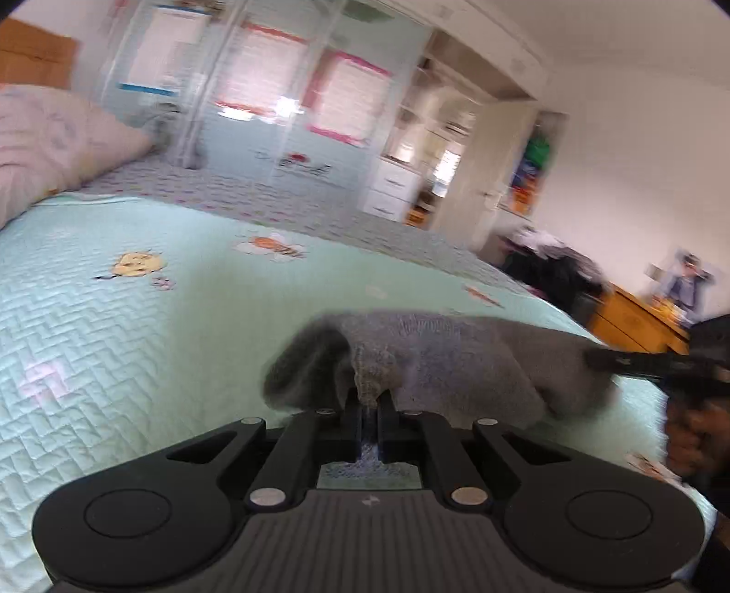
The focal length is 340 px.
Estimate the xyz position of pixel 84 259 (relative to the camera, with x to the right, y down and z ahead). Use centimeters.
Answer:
(-38.9, -5.8, 36.0)

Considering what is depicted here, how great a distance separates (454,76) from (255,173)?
7.508 feet

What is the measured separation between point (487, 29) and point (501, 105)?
0.760 m

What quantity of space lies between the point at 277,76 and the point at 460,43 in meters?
1.526

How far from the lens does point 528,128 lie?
255.9 cm

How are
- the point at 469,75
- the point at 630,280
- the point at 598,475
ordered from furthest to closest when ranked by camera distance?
1. the point at 469,75
2. the point at 630,280
3. the point at 598,475

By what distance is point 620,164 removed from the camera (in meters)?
1.876

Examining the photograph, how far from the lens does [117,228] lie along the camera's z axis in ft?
1.577

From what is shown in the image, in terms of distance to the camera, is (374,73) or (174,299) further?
(374,73)

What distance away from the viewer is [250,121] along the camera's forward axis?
199.4 centimetres

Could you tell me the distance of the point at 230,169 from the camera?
2.101m

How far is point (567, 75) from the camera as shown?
7.248ft

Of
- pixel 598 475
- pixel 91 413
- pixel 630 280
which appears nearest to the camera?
pixel 598 475

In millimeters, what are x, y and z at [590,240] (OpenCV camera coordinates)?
(1639, -429, 2103)

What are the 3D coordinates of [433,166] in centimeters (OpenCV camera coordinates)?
(72.3, -138.6, 344.3)

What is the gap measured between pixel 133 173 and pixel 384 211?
2035 mm

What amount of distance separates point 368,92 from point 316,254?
201.9 cm

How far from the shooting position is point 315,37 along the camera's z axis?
1835 millimetres

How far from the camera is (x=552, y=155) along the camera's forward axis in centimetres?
241.9

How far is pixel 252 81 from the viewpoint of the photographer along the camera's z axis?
1856mm

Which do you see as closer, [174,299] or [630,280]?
[174,299]

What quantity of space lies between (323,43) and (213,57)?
746 mm

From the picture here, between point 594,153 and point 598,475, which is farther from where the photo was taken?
point 594,153
